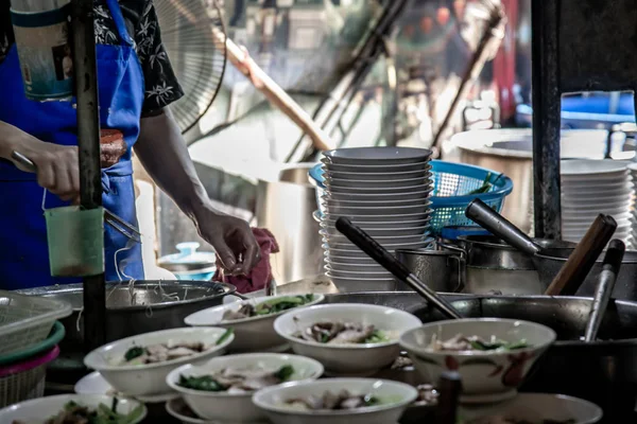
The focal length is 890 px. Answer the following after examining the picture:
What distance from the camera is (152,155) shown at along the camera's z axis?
2.94 metres

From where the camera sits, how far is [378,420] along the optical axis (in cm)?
113

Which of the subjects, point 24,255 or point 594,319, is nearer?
point 594,319

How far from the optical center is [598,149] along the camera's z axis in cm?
432

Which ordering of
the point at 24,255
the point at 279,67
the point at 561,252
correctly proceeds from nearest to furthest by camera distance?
the point at 561,252 → the point at 24,255 → the point at 279,67

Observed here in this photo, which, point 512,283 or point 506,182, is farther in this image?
point 506,182

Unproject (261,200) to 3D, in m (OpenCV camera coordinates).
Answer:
(-0.29, -0.06, 4.50)

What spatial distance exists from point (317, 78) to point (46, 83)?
4.85 meters

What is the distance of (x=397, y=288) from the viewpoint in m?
2.40

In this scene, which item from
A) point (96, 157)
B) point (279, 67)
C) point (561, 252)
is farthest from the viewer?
point (279, 67)

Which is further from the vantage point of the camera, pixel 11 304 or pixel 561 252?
pixel 561 252

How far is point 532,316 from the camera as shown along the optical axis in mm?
1710

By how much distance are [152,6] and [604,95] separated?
5378 millimetres

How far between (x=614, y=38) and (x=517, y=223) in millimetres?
1400

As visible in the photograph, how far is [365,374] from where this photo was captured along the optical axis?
1.41 m

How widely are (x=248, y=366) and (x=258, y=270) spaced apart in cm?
123

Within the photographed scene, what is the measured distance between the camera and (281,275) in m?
4.16

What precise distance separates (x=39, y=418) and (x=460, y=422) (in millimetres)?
619

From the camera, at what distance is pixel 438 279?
2264mm

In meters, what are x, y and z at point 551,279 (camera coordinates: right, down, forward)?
(0.54, 0.16, 2.05)

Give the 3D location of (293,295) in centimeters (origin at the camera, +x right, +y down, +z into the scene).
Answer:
(-5, 16, 171)

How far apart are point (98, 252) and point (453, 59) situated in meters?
5.42

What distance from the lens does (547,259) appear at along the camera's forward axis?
207cm
